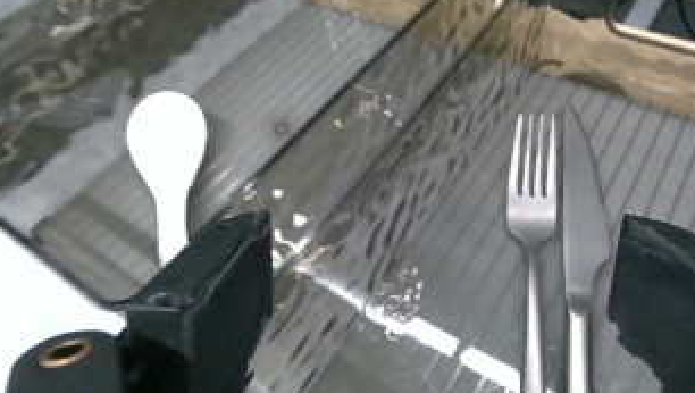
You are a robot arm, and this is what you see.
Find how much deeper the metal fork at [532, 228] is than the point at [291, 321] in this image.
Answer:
0.059 m
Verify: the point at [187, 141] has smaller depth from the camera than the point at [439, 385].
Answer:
No
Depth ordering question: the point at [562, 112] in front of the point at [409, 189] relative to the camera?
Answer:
No
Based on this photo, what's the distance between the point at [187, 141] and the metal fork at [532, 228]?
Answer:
0.189 m
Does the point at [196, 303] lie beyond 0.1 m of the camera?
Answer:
No
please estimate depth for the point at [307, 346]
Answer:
0.189 m
